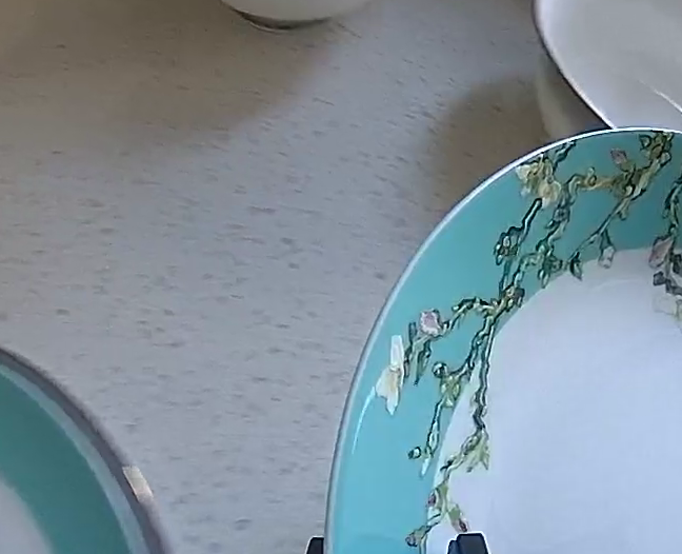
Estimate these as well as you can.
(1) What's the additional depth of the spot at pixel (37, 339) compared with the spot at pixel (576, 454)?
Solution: The spot at pixel (37, 339) sits 0.101 metres further back.
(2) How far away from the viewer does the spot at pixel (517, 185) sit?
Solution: 0.135 metres, roughly.
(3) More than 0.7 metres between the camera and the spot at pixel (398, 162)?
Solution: No
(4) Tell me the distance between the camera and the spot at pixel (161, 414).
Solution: 0.226 metres or so.
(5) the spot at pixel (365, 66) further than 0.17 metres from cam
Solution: Yes
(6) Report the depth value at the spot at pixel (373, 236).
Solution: 0.279 metres or so.
